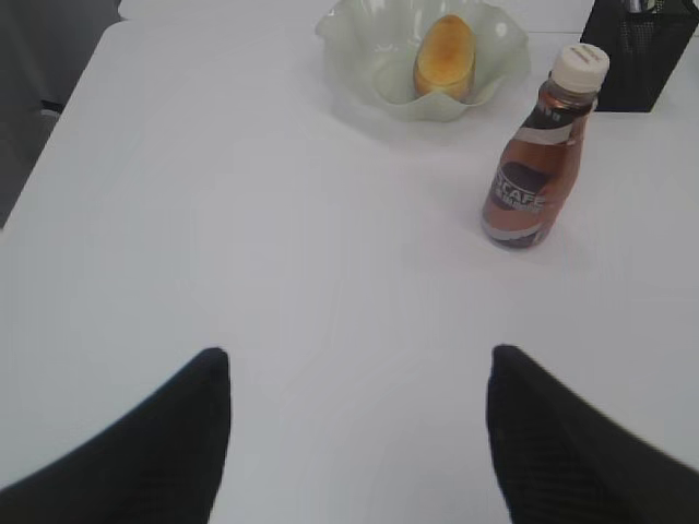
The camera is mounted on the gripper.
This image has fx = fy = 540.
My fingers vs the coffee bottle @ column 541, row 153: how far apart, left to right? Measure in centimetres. right: 12.6
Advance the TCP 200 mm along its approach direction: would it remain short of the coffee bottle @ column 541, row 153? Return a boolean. true
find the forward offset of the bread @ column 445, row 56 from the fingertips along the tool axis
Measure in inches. 16.8
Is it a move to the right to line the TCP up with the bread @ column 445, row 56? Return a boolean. true
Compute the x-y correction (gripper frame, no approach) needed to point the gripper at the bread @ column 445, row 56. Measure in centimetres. right: 8.3 and up: 5.6
